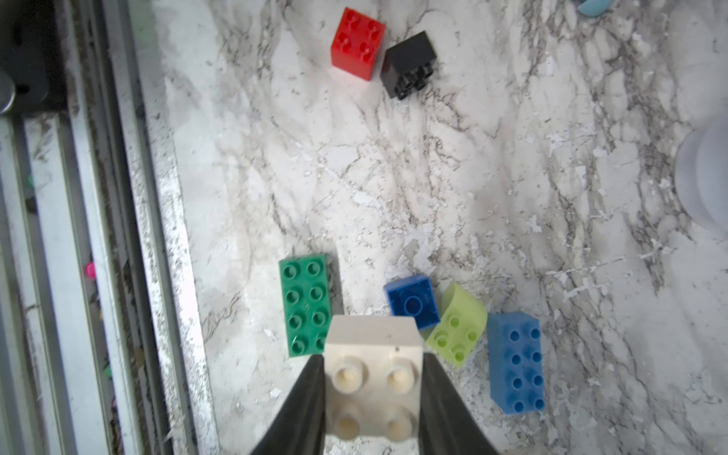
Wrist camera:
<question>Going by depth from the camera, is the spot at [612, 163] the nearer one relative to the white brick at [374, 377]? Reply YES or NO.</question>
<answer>NO</answer>
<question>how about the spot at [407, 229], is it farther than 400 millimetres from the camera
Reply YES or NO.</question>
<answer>NO</answer>
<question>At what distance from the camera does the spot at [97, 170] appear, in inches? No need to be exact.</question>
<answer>7 inches</answer>
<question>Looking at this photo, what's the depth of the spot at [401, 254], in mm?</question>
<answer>204 millimetres</answer>
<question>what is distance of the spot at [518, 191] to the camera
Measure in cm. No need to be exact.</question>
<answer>21 centimetres</answer>
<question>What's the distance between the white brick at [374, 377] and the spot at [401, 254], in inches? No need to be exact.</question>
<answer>5 inches</answer>
